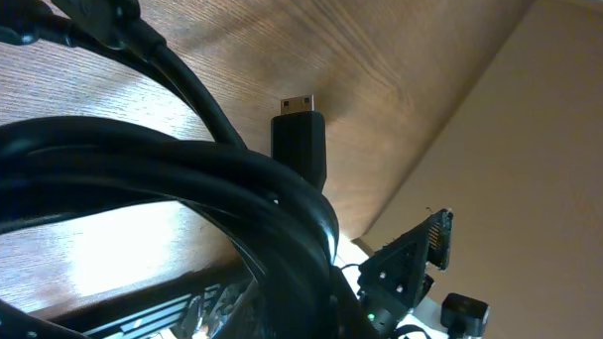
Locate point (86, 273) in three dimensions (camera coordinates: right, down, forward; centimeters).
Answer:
(-18.3, 8.8, 27.5)

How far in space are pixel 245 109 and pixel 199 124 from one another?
0.05m

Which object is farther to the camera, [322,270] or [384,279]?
[384,279]

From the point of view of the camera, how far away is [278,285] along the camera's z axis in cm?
7.3

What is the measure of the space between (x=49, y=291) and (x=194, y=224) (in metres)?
0.13

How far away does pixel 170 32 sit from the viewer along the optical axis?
0.668 ft

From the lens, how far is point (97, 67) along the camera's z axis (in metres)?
0.19

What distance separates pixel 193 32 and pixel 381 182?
624 millimetres

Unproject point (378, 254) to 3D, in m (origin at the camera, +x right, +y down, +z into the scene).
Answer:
(0.080, 0.088, 0.334)

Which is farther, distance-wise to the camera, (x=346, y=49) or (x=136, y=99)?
(x=346, y=49)

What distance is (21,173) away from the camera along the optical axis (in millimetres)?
62

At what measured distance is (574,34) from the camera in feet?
2.47

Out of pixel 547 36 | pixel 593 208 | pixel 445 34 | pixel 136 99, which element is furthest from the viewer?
pixel 547 36

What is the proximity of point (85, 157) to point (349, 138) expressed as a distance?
17.26 inches

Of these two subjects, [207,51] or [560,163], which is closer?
[207,51]

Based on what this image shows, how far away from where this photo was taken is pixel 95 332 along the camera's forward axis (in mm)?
304

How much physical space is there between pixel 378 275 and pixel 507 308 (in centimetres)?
66.7

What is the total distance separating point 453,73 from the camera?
25.94 inches

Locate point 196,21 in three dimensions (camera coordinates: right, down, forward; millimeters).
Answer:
(-69, -98, 212)

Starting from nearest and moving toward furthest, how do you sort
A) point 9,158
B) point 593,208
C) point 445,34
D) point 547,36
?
point 9,158
point 445,34
point 593,208
point 547,36

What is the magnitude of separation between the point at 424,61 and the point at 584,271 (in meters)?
0.63

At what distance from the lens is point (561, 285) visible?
2.396ft

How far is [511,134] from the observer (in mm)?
808
